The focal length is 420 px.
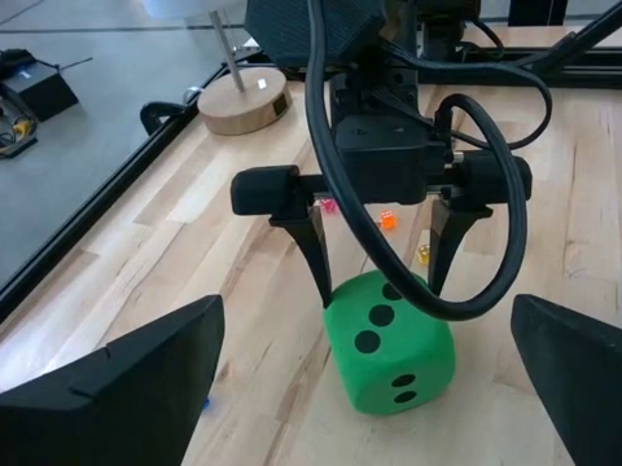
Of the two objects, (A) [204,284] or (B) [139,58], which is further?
(B) [139,58]

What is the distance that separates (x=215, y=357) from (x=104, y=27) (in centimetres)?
481.5

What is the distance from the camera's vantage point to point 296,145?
0.574 meters

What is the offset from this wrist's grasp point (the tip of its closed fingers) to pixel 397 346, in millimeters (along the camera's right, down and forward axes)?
(39, 52, 156)

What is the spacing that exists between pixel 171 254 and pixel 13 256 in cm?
202.8

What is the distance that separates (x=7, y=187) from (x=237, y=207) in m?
2.834

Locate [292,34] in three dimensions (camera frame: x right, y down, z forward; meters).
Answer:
(-0.008, -0.087, 0.184)

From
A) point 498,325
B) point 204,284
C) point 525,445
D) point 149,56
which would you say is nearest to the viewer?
point 525,445

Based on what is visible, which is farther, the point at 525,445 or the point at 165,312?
the point at 165,312

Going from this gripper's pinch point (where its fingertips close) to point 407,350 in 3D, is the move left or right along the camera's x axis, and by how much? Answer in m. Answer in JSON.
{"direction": "right", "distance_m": 0.045}

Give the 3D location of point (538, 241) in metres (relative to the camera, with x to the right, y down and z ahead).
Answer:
(0.215, 0.008, 0.385)

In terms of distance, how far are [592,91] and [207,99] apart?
0.535 meters

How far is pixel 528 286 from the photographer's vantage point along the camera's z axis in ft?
1.170

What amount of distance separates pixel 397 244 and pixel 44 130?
10.404 ft

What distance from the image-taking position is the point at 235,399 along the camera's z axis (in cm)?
34.9

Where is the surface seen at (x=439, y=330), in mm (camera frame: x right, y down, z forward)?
(83, 63, 266)

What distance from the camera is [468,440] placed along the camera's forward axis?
28.8cm

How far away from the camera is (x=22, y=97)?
2780mm

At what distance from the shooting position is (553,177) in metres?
0.435

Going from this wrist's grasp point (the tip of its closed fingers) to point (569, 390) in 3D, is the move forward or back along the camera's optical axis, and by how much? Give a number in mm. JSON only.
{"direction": "back", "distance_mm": 27}

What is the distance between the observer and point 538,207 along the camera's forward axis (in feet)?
1.351

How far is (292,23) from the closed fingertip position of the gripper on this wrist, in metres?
0.135

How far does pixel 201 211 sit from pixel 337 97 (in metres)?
0.316

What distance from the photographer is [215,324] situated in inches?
4.02

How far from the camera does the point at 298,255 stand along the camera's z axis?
440 millimetres

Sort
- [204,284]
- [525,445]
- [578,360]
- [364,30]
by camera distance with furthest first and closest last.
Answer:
[204,284]
[525,445]
[364,30]
[578,360]

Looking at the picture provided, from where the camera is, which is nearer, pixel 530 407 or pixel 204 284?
pixel 530 407
